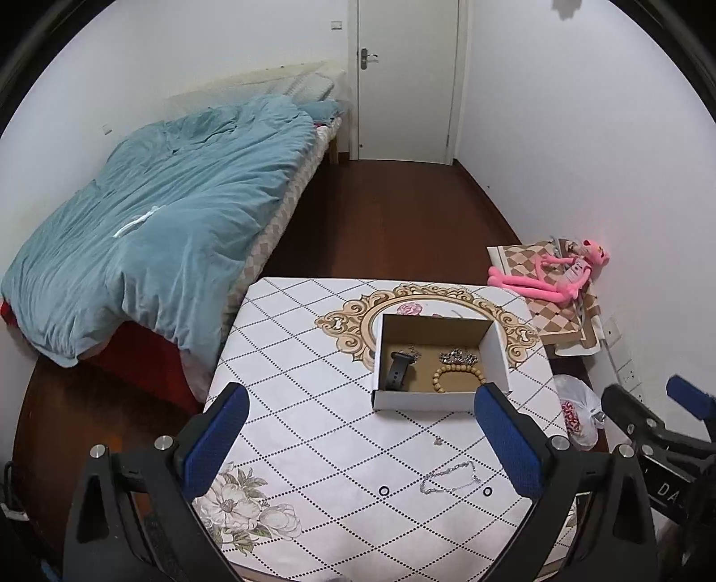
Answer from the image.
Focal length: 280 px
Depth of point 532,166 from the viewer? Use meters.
1.062 m
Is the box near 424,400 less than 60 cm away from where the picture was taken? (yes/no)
yes
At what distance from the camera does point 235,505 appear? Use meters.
0.260 m
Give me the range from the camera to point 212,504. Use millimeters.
254 mm
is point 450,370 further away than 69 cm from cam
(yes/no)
no
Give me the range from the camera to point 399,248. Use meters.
1.340 m
